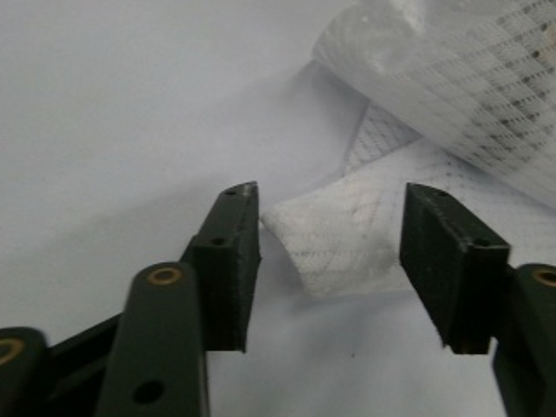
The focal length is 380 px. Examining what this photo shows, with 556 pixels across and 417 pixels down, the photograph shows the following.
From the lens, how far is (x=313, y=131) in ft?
0.436

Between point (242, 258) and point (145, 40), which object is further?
point (145, 40)

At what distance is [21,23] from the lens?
10.8 centimetres

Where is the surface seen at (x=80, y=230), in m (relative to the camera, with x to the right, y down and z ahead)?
(-0.049, 0.005, 0.095)

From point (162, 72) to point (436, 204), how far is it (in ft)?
0.295

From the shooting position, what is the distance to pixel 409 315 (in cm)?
12.2

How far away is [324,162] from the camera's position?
0.130m

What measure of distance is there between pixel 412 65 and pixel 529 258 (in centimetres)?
9.3

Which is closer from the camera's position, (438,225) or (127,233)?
(438,225)

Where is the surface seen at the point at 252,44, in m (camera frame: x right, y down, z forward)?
(-0.009, -0.059, 0.136)

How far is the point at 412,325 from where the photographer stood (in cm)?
12.2

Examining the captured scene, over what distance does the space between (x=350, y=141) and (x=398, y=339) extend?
0.228ft

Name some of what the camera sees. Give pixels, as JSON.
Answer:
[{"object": "white mesh cloth", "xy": [343, 235]}]

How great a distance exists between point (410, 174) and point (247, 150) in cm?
5.8

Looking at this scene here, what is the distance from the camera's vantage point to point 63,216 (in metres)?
0.095

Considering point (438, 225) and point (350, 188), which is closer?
point (438, 225)

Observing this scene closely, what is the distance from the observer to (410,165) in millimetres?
132

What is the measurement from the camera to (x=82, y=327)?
0.088 metres
